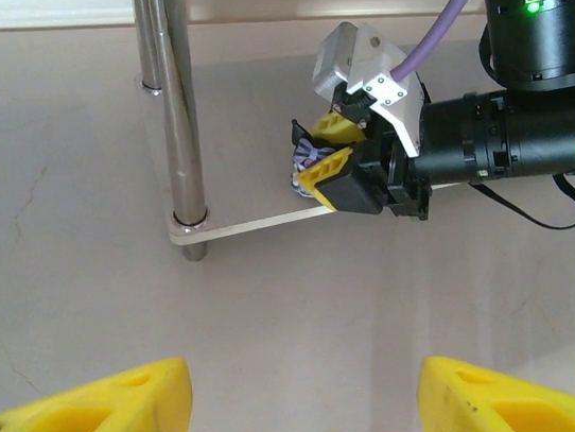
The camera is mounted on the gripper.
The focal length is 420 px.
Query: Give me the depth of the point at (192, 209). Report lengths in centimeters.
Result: Approximately 32 centimeters
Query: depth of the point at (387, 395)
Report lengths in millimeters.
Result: Approximately 350 millimeters
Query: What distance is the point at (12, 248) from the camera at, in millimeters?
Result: Approximately 377 millimeters
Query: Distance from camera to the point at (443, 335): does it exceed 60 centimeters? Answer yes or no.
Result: No
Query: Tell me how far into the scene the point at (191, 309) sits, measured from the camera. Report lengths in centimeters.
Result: Approximately 37 centimeters
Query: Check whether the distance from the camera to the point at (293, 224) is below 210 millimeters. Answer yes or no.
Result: No
